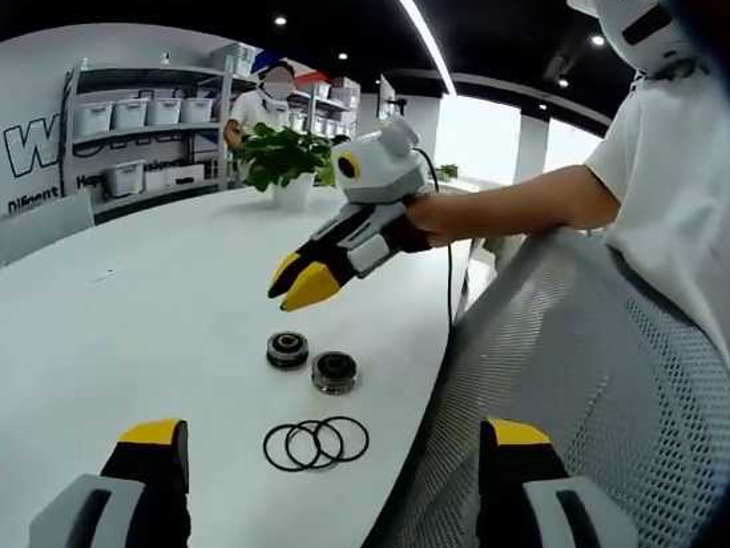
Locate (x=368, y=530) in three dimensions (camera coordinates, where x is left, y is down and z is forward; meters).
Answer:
(-0.006, 0.164, 0.125)

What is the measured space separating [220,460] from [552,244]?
381 mm

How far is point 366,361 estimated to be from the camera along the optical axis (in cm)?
28.6

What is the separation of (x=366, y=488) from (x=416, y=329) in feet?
0.727

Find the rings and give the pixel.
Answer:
(314,443)

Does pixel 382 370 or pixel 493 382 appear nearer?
pixel 493 382

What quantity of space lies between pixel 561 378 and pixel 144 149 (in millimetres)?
3080

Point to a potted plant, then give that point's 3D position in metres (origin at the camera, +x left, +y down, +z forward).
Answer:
(286, 158), at (0.244, -0.373, 0.825)

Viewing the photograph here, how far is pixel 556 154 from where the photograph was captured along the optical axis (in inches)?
169.06

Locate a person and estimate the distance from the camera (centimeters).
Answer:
(259,99), 141.0 centimeters

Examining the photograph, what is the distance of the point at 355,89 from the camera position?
13.207 feet

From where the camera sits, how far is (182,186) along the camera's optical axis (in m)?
1.971

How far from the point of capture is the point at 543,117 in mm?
4172

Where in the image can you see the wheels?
(287, 351)

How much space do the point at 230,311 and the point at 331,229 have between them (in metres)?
0.179

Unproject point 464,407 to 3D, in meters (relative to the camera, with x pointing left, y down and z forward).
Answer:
(-0.093, 0.119, 0.224)

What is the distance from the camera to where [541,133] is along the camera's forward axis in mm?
4302

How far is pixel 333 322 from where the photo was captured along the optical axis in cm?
34.4

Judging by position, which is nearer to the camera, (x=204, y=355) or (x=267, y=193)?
(x=204, y=355)

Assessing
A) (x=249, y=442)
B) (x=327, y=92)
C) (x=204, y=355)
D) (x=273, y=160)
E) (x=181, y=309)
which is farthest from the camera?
(x=327, y=92)

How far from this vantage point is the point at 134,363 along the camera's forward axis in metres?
0.214
